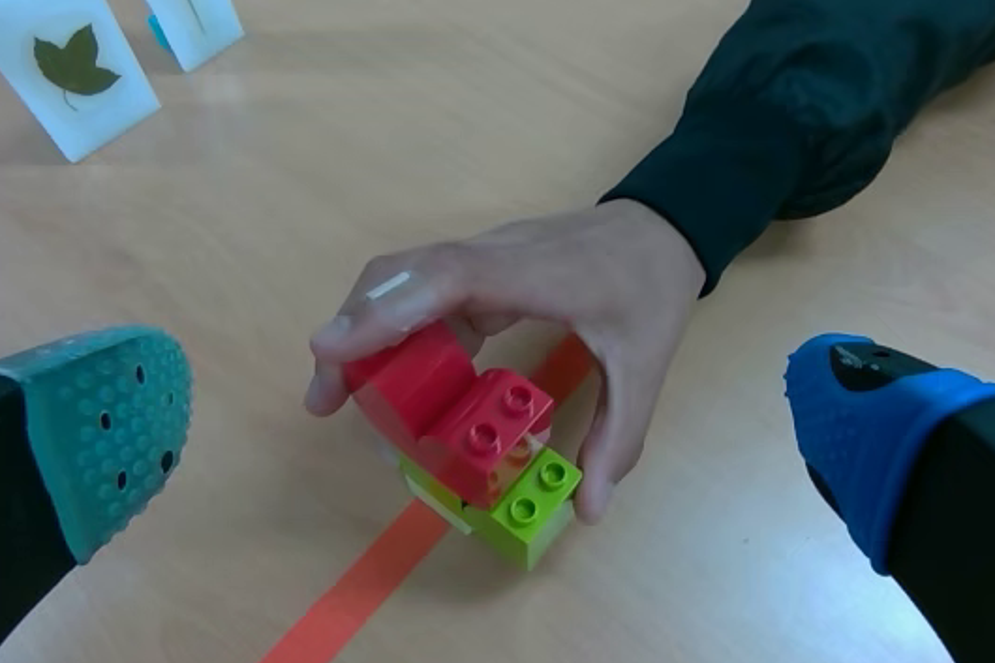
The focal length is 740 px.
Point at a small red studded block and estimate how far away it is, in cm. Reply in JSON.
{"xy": [477, 449], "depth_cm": 22.4}
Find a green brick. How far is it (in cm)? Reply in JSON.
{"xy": [532, 515], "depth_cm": 24.7}
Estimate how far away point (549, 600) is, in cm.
29.1
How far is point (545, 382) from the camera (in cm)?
33.9
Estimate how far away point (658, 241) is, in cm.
27.8
